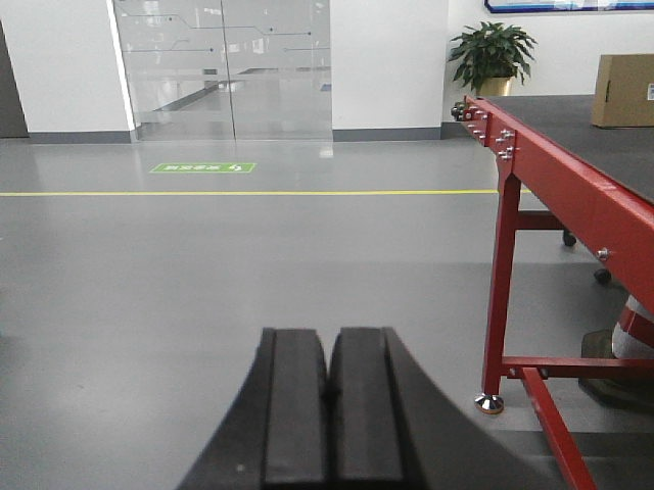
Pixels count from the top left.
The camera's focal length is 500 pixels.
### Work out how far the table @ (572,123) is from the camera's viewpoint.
About 1.18 m.

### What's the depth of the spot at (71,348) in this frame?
Looks like 1.68 m.

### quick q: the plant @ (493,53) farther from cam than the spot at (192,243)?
yes

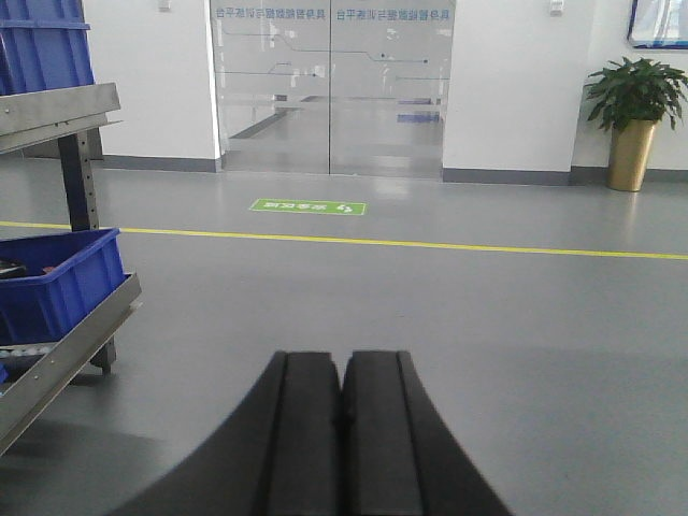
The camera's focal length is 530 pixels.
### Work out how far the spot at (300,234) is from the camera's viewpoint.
About 2.91 m.

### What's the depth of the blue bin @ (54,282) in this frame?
Looks like 1.21 m.

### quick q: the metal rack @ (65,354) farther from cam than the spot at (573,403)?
no

